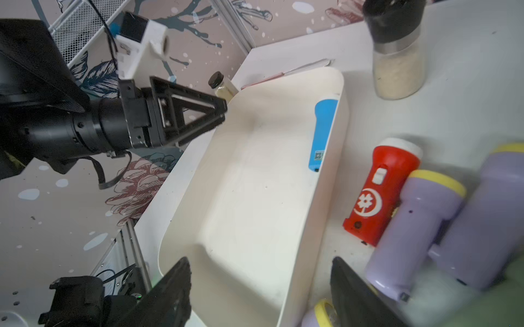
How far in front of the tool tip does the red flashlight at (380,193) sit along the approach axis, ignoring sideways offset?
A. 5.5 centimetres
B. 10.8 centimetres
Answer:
B.
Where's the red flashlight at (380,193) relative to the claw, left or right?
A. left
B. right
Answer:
B.
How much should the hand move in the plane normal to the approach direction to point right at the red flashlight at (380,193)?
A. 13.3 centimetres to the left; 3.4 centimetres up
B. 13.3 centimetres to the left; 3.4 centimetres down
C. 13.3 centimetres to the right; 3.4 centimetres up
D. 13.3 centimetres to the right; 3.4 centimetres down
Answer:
D.
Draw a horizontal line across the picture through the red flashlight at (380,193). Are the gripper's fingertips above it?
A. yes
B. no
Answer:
B.
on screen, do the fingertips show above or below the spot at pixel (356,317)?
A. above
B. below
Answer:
A.
